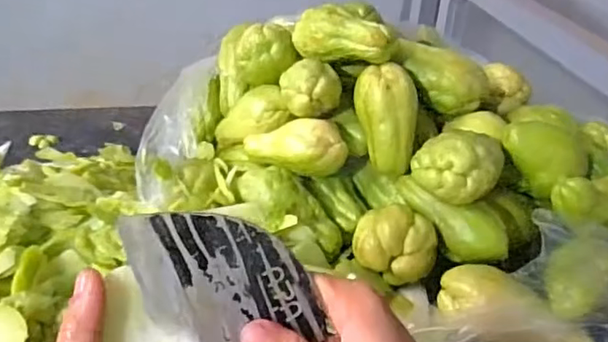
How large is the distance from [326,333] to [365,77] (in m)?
0.328

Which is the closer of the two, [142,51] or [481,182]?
[481,182]

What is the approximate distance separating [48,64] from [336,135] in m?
1.233

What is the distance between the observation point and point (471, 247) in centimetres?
52.5

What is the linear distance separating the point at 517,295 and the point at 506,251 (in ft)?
0.213

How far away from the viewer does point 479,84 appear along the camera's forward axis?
61.4 centimetres

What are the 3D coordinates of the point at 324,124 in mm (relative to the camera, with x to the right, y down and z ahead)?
(21, -48, 579)

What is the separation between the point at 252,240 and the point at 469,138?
28.3 centimetres

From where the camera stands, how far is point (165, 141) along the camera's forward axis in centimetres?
61.7

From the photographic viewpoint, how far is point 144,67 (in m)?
1.658

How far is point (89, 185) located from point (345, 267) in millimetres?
271

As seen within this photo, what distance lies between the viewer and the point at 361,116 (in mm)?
584

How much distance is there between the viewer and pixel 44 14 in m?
1.503

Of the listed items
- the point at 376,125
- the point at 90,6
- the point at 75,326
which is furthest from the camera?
the point at 90,6

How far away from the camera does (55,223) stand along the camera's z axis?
519mm

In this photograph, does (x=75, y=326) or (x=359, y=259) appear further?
(x=359, y=259)

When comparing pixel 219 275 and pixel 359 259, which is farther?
pixel 359 259

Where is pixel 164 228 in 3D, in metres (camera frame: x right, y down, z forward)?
(-0.071, 0.029, 0.291)

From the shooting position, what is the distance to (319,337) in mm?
306

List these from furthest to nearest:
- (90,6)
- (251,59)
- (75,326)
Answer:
(90,6) > (251,59) > (75,326)

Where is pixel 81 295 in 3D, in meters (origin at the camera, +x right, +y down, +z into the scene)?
(-0.106, 0.060, 0.273)

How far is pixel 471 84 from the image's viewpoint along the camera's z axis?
608 millimetres

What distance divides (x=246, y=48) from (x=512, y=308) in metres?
0.387
